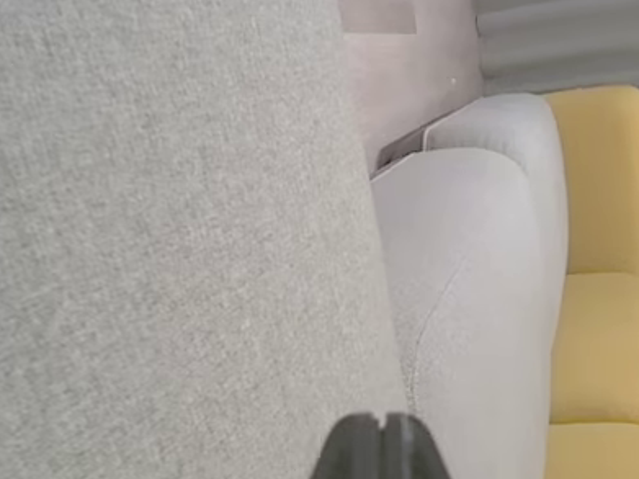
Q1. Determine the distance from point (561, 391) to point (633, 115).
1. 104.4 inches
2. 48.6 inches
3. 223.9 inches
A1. 2.

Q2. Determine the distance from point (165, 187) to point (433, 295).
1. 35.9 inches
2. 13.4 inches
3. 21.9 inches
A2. 3.

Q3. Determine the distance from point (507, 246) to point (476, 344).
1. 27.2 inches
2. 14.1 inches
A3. 2.

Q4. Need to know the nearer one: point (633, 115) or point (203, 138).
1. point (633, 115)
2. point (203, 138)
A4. 2.

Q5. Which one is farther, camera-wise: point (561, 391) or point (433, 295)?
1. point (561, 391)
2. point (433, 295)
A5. 1.

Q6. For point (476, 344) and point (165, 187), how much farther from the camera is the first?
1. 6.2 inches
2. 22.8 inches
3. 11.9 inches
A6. 2.

